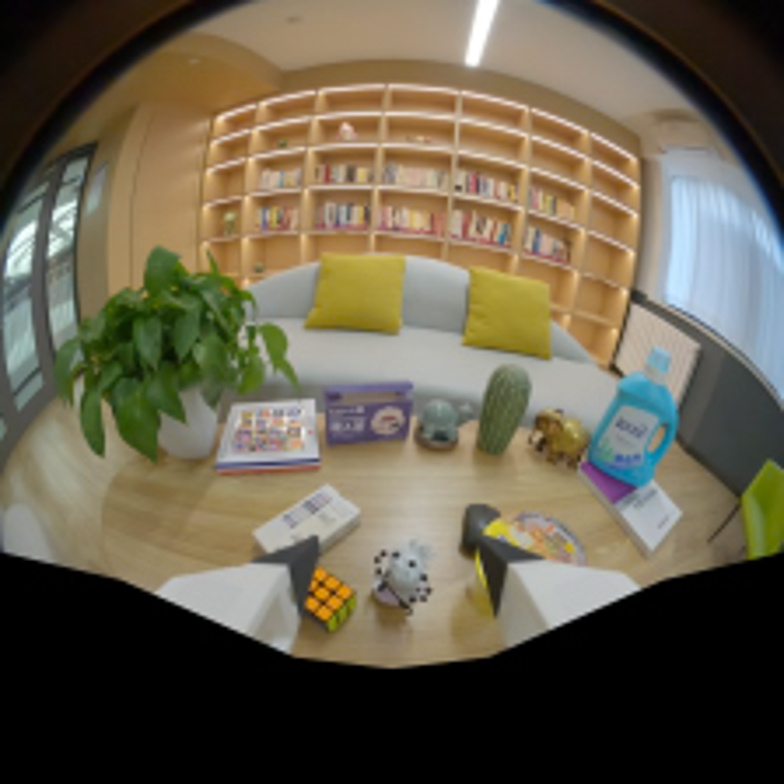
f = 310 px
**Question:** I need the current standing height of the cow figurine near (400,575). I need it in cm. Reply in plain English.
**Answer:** Its top is 10.2cm up.

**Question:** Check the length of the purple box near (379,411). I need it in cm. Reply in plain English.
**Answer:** close to 15.7cm

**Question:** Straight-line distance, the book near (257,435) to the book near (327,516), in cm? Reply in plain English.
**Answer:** About 22.9cm.

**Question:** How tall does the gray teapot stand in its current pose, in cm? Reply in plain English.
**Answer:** It stands 8.0cm high.

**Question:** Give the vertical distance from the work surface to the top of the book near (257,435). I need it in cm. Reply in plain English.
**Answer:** Its top is 3.4cm up.

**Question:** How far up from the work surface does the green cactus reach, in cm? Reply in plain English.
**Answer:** Its top is 17.4cm up.

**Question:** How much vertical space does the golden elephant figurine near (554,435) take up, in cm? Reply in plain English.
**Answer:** It stands 9.7cm high.

